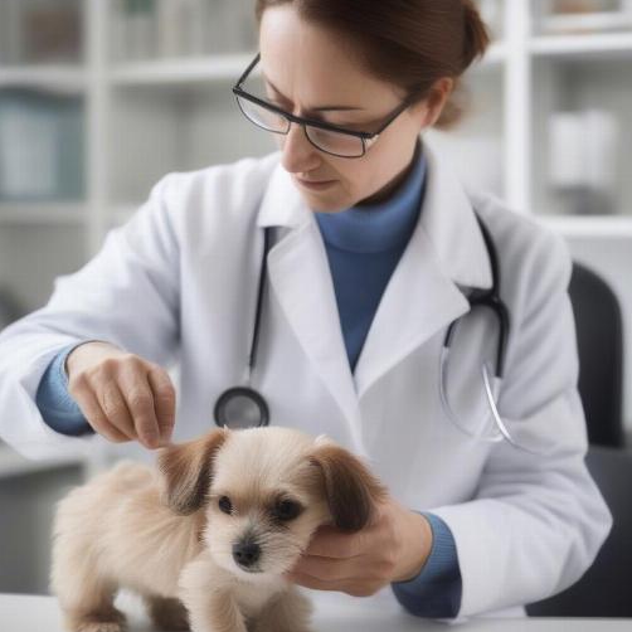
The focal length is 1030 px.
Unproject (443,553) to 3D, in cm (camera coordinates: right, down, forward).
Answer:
(12, 23, 99)

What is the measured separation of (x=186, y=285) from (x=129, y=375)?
0.36m

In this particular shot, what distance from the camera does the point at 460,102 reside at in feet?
4.15

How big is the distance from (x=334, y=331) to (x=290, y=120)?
0.25 meters

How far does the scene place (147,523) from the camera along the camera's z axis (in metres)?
0.84

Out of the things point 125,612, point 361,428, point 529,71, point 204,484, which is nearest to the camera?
point 204,484

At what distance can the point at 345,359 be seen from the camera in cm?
112

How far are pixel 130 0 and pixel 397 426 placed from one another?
1907 mm

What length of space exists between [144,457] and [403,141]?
28.5 inches

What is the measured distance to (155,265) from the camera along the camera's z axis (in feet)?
3.99

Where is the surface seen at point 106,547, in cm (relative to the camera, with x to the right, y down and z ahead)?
(-17, 19, 87)

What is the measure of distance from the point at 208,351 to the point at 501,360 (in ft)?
1.10

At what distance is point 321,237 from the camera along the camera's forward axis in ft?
3.88

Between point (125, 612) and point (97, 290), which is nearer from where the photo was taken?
point (125, 612)

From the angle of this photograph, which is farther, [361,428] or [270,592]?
[361,428]

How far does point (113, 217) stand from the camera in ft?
8.95

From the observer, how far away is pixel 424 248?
1193mm

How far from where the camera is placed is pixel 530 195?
2.25 m

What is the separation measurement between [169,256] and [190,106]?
1.77 metres

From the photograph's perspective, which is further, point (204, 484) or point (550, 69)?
point (550, 69)

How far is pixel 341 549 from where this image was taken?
82cm

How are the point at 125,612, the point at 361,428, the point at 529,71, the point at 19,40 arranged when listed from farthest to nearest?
the point at 19,40 → the point at 529,71 → the point at 361,428 → the point at 125,612

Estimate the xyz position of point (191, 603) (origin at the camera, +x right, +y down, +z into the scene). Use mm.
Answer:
(-96, 224, 808)
